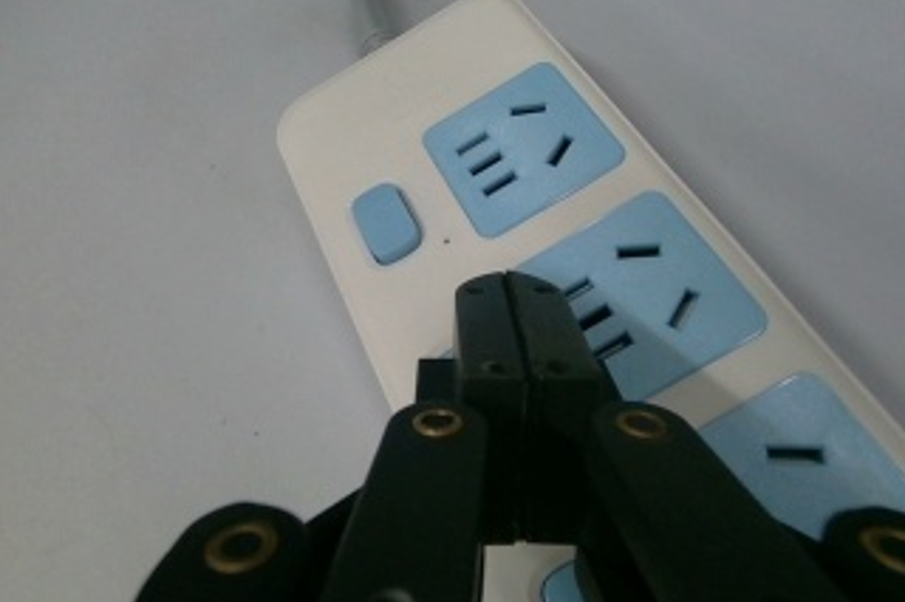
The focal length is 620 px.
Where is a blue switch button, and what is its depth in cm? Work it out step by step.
Pixel: (388, 227)
Opposite edges: (364, 235), (409, 211)
Size in pixels = sqrt((409 - 364)**2 + (235 - 211)**2) = 51 px
Actual size ~ 1.1 cm
Distance from the camera = focal length * actual size / size in pixels = 620 * 1.1 / 51 = 13.4 cm
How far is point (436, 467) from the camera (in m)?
0.062
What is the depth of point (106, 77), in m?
0.236
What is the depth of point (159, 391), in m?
0.167
